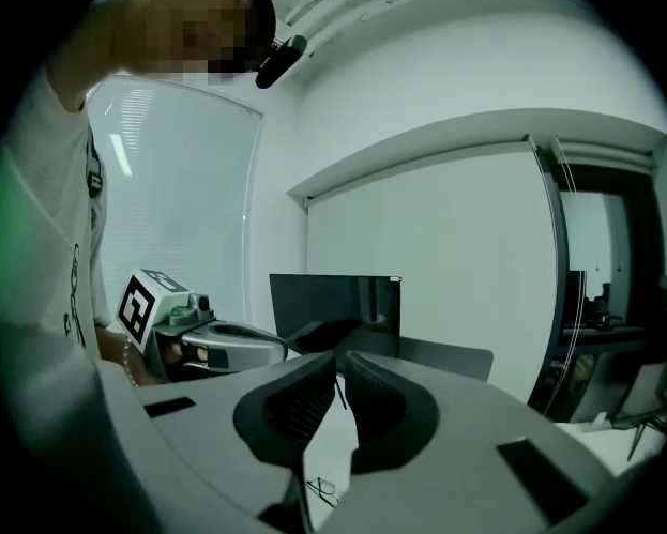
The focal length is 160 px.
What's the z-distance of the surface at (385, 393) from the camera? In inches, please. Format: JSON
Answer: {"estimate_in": 2.4}
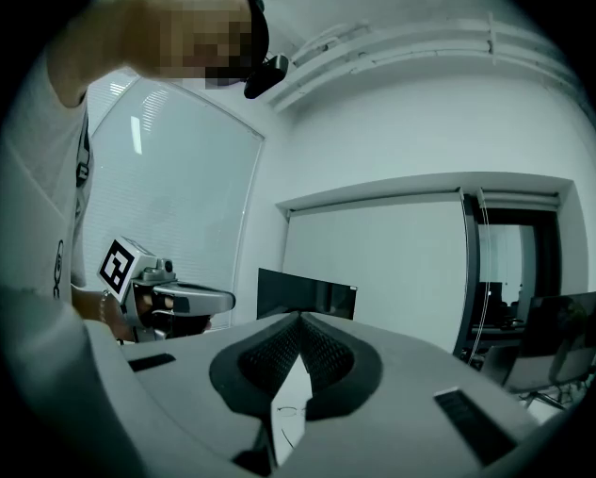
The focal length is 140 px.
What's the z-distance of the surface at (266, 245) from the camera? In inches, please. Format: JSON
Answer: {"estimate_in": 50.0}
